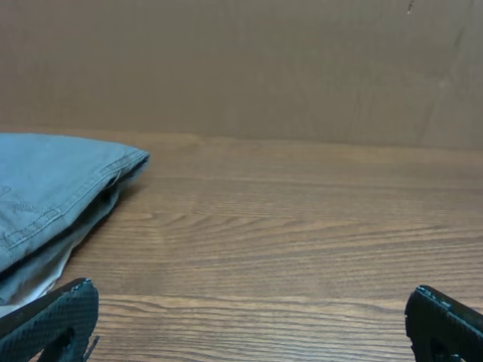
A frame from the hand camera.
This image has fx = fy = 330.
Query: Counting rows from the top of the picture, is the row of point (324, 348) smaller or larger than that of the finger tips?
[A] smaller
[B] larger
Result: B
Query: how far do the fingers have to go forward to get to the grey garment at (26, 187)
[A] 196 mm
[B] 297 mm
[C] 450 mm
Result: A
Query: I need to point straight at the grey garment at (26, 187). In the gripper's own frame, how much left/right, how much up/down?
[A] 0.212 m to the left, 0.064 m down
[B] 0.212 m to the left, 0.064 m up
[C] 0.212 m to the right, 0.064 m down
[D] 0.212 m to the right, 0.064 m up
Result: A
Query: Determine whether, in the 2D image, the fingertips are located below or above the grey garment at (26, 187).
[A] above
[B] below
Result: B
